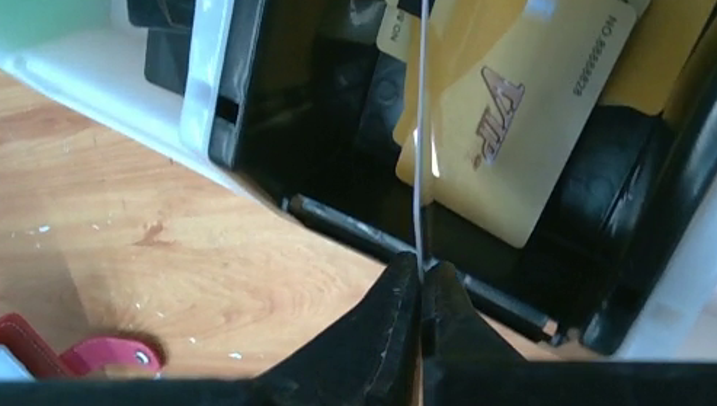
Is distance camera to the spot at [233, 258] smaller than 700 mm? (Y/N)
Y
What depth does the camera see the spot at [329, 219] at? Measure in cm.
20.9 cm
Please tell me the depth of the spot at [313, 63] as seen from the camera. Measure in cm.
19.0 cm
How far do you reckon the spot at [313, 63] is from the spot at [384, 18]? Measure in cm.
3.8 cm
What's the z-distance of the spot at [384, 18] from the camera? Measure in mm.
213 mm
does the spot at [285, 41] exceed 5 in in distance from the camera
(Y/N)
Y
